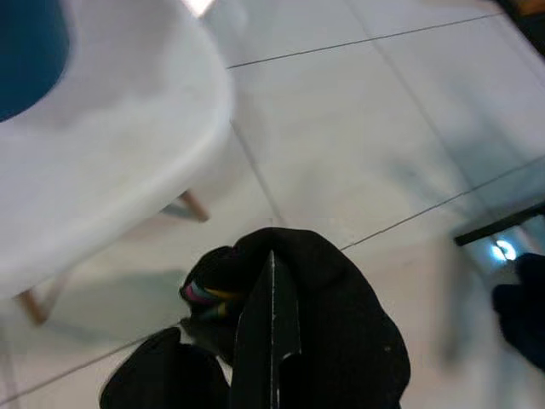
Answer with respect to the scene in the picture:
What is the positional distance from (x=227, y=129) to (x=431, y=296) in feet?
2.325

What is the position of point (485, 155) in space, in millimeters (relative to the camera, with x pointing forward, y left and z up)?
(1061, -647, 147)

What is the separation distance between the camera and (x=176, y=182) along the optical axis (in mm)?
369

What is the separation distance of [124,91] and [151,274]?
0.436m

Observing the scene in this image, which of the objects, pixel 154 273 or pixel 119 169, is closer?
pixel 119 169

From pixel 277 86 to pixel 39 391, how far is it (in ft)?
2.795

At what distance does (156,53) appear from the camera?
410 millimetres

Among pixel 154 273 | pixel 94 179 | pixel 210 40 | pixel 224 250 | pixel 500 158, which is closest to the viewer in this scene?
pixel 224 250

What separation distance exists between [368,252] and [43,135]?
0.708 metres

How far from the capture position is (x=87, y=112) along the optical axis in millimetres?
366

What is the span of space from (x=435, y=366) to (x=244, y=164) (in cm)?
65.6

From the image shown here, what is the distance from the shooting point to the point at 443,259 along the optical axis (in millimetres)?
896

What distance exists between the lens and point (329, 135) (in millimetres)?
942

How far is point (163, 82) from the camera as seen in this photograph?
0.401 m

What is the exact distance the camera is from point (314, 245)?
11.7cm

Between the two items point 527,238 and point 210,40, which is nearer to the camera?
point 210,40

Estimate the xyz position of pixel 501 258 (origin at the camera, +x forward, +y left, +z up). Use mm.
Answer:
(943, -617, -151)

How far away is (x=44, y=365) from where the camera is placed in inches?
24.43

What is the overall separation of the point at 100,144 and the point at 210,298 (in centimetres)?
28.4

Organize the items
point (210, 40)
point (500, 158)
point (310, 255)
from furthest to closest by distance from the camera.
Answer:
point (500, 158), point (210, 40), point (310, 255)

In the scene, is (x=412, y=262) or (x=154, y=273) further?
(x=412, y=262)

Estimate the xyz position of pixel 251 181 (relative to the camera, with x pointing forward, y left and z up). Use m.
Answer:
(0.845, 0.057, 0.052)

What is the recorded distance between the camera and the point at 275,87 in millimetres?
957
